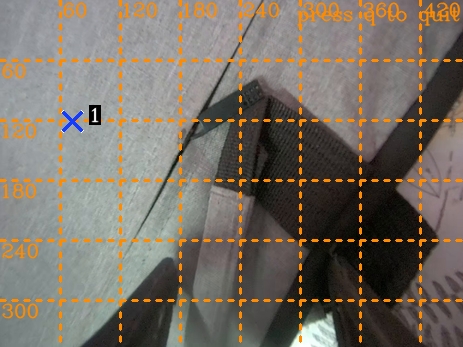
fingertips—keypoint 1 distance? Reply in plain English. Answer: Distance from the fingertips to keypoint 1: 4.3 inches.
